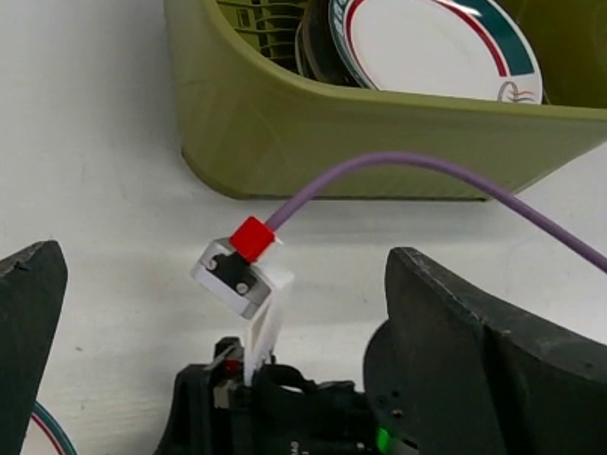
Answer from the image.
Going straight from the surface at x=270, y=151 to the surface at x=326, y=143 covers 3.7 centimeters.
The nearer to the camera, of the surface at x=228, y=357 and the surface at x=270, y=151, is the surface at x=228, y=357.
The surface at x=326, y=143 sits 38.9 centimeters from the camera.
